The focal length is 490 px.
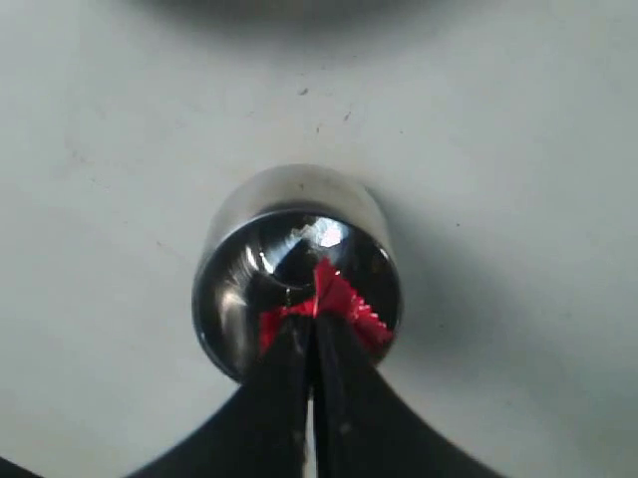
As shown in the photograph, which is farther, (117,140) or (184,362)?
(184,362)

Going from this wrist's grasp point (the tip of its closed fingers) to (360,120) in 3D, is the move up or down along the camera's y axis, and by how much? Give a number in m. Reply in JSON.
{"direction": "up", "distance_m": 0.074}

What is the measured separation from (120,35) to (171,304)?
0.12m

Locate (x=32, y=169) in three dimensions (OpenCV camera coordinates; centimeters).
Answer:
(-12.5, -2.1, 21.8)

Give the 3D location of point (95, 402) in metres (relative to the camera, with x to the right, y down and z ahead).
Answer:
(-0.114, 0.095, 0.255)

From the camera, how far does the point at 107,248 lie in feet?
0.75

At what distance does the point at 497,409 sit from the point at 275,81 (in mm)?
201

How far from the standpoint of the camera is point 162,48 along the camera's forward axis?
20.4 cm

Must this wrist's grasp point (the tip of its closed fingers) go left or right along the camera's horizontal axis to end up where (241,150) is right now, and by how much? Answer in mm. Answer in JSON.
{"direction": "left", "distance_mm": 33}

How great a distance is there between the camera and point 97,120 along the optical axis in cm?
21.2

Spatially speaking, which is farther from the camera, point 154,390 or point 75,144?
point 154,390

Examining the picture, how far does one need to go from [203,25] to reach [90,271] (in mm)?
124

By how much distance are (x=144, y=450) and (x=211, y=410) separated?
4.5 cm

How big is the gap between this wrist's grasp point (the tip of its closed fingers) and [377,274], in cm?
4.6

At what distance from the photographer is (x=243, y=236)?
6.24 inches

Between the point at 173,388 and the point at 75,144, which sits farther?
the point at 173,388

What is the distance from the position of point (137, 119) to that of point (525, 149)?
0.17 meters

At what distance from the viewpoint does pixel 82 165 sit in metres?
0.22

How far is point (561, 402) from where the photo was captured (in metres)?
0.26

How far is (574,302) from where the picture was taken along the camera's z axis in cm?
24.1

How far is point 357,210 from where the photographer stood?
0.17 meters

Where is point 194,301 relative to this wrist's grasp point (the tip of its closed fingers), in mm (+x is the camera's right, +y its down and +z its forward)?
(-38, -6, 35)

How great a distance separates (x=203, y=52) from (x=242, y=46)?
0.02m

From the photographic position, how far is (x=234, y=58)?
20.6cm

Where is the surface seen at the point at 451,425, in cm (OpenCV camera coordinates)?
(7.1, 11.0, 26.2)
